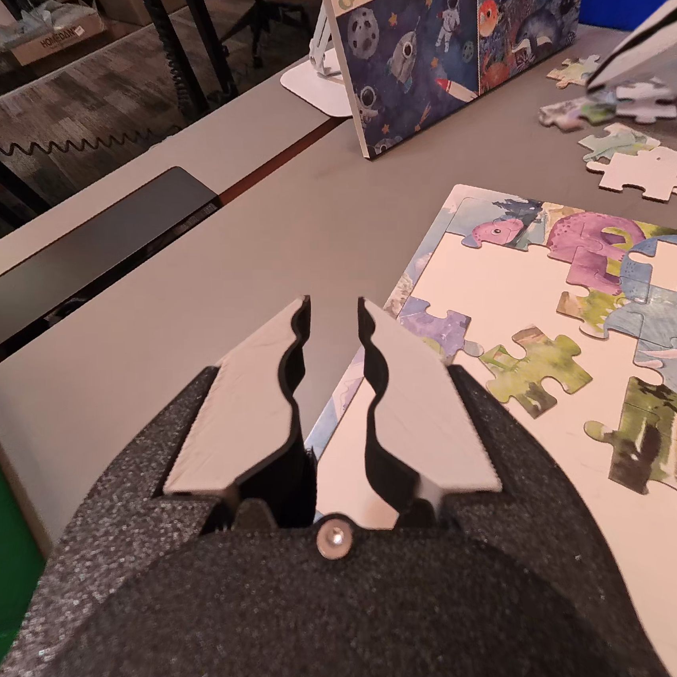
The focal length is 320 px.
What margin of depth does the picture box located at 433,45 have over the point at 436,284?
[A] 5.0 centimetres
[B] 9.1 centimetres
[A] 5.0 centimetres
what is distance of the grey desk located at 288,206 to the camera
[A] 31.1 centimetres
[B] 46.2 centimetres
[A] 31.1 centimetres
I want to know how far the jigsaw puzzle located at 556,322 is from the picture box located at 433,45.
[A] 102.0 centimetres
[B] 53.5 centimetres
[C] 28.0 centimetres
[D] 14.7 centimetres
[C] 28.0 centimetres
Please compute the straight-line distance between the point at 240,21 and the grey desk located at 288,206.
[A] 148.0 centimetres
[B] 82.4 centimetres
[C] 476.9 centimetres
[D] 265.6 centimetres
[D] 265.6 centimetres
